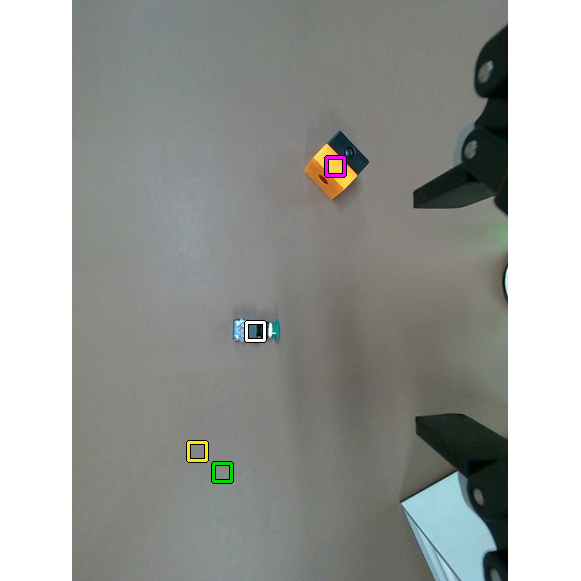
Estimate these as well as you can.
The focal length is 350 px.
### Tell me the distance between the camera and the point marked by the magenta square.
about 56.0 cm

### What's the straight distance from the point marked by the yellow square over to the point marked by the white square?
about 23.3 cm

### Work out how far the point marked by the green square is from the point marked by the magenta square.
about 55.1 cm

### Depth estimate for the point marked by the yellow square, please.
about 59.9 cm

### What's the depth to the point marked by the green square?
about 60.8 cm

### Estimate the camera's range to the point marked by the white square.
about 58.7 cm

